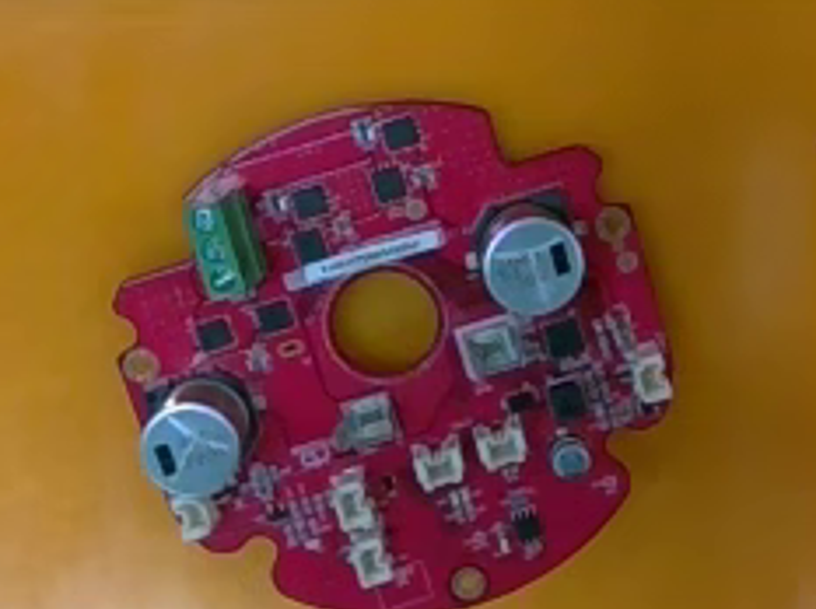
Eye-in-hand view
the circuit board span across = 3.4 inches.
